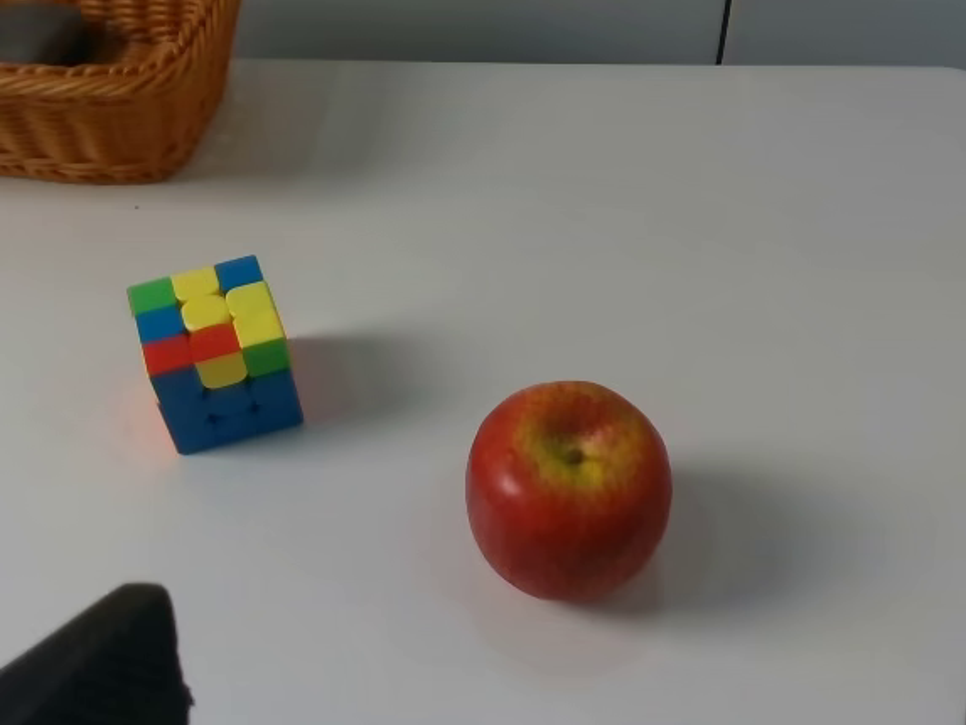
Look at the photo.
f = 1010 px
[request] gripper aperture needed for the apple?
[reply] 7.4 centimetres
